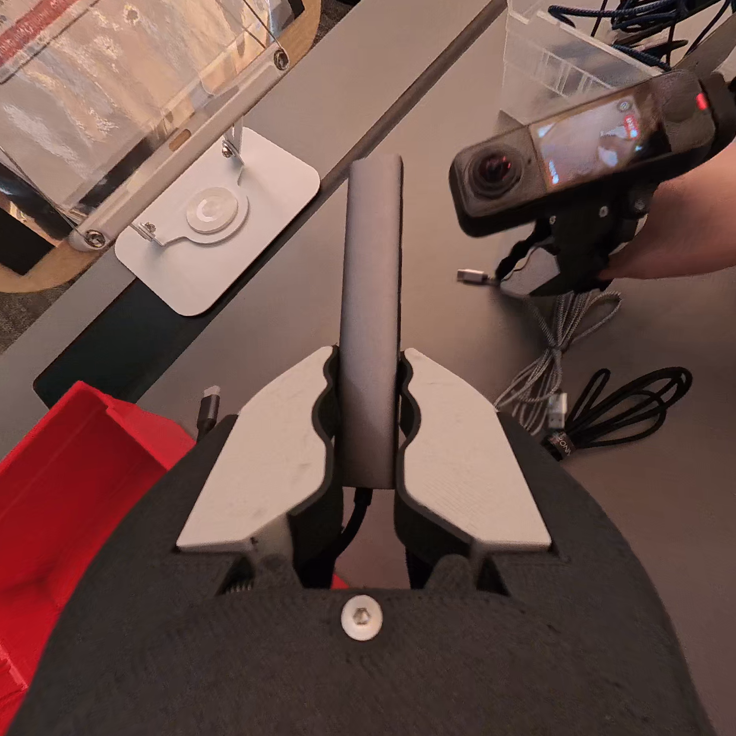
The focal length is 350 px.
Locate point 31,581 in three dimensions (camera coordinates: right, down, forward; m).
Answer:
(-0.308, 0.195, 0.320)

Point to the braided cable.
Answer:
(550,353)

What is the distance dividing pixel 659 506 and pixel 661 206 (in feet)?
0.725

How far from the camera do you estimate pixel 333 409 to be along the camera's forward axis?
107 millimetres

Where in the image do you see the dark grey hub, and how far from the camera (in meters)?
[371,275], 0.121 meters

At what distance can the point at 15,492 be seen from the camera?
265mm

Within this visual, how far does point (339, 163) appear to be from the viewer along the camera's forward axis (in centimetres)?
41.1

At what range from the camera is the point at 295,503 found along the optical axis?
2.74 inches

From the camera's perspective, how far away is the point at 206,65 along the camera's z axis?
252 mm

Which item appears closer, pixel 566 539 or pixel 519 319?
pixel 566 539

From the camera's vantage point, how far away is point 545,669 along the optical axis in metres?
0.044

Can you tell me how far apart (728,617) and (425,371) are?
0.326 metres

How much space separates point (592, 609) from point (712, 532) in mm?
317

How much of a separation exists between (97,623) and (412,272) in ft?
1.132

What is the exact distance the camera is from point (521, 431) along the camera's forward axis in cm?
8.7

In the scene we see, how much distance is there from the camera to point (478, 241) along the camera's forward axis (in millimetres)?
355

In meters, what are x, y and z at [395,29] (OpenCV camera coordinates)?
(0.036, -0.437, 0.456)

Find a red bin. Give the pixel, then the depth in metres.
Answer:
[48, 499], 0.288 metres

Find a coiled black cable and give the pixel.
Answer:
(622,409)

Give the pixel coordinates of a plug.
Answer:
[474, 276]

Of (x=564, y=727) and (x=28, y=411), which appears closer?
(x=564, y=727)
